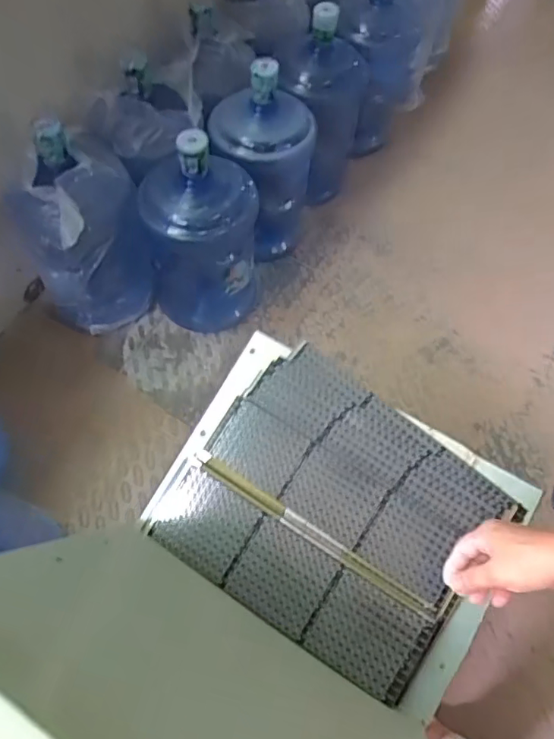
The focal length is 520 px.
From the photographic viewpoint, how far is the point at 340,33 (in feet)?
4.69

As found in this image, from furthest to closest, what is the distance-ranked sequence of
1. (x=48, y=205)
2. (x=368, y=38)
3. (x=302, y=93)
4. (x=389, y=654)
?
(x=368, y=38), (x=302, y=93), (x=48, y=205), (x=389, y=654)

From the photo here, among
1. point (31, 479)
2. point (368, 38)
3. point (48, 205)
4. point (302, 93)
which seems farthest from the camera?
point (368, 38)

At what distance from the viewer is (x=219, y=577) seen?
620mm

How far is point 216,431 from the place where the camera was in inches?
26.79

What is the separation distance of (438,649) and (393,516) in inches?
6.06

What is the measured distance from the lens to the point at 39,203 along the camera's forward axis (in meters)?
1.05

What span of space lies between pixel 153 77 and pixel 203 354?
2.178 feet

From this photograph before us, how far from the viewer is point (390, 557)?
0.62 metres

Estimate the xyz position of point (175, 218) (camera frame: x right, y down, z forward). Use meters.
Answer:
(-0.205, -0.304, 1.048)

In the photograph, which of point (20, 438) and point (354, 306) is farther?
point (354, 306)

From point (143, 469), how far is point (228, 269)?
1.604 ft

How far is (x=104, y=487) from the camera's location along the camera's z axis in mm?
1154

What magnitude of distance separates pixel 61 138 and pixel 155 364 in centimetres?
54.6

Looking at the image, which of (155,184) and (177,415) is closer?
(155,184)

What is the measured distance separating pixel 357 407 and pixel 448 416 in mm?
694

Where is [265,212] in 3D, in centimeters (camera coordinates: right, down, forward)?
(-3.2, -42.6, 140.9)

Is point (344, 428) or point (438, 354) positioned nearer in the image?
point (344, 428)

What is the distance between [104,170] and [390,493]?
0.87 metres

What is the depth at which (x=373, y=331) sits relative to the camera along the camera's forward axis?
4.556 ft

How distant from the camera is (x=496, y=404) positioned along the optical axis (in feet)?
4.28

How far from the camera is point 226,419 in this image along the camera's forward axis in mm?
681

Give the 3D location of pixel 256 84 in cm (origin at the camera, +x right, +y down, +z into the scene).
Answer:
(-4.7, -64.3, 116.9)
